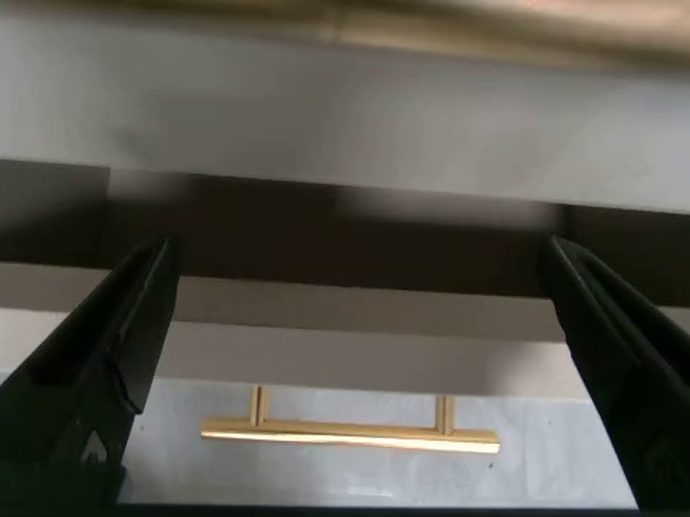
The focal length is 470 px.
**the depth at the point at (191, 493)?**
The depth is 60.2 centimetres.

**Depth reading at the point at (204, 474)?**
It's 60.3 centimetres away.

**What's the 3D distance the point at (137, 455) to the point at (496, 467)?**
That's roughly 47.6 centimetres.

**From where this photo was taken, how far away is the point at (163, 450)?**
60.1 centimetres or so.

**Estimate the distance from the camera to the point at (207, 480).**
The point at (207, 480) sits about 60.3 centimetres away.

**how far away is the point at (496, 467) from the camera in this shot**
I'd estimate 63.8 centimetres.

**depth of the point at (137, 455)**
Approximately 59.9 centimetres.

